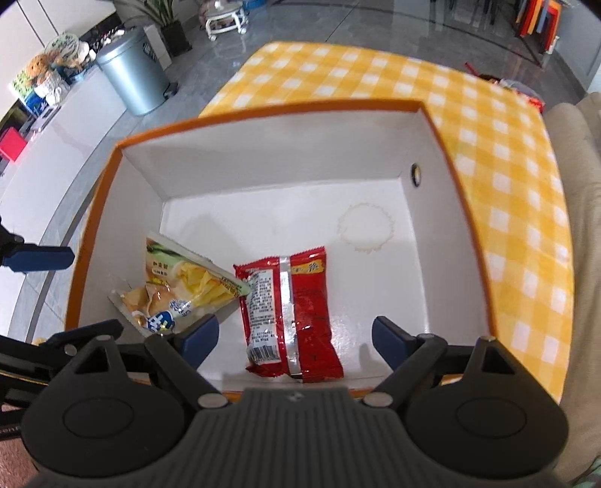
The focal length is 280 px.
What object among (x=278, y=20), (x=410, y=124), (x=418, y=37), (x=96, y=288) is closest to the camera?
(x=96, y=288)

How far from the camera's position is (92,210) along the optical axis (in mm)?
192

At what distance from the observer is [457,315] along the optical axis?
177 mm

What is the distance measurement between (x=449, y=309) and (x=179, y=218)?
0.292m

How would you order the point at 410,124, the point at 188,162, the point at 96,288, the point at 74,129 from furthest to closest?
the point at 74,129 > the point at 188,162 > the point at 410,124 > the point at 96,288

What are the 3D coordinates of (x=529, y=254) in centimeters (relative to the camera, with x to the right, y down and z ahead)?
(27.1, 0.1, 24.6)

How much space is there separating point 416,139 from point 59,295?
1193mm

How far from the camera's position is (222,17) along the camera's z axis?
118.6cm

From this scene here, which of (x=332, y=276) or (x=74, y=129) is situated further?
(x=74, y=129)

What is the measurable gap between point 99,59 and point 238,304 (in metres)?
1.247

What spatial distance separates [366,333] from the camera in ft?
0.783

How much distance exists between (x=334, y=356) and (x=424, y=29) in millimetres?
1952

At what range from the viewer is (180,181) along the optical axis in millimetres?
284

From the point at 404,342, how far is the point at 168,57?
1771 mm

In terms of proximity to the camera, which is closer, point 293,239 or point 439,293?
point 439,293

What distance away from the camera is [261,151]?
25.2cm

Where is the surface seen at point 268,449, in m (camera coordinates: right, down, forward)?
(-0.005, 0.035, 0.042)

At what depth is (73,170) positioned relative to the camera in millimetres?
948

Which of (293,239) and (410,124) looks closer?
(410,124)

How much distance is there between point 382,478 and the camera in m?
0.034

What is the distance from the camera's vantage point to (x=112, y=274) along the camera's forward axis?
21.4 cm

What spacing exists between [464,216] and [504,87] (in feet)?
2.499

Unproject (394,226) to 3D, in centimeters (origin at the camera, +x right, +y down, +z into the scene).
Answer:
(9.8, -2.7, 27.5)
